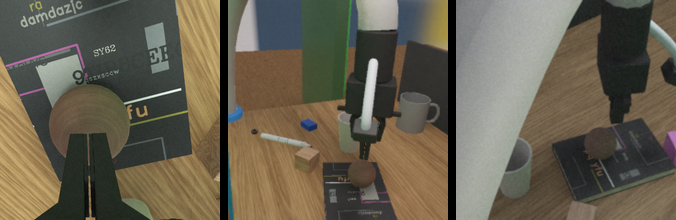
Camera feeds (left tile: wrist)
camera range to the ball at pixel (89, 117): 5.6 inches.
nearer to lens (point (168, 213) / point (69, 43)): Point (69, 43).
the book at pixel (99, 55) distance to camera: 6.9 inches.
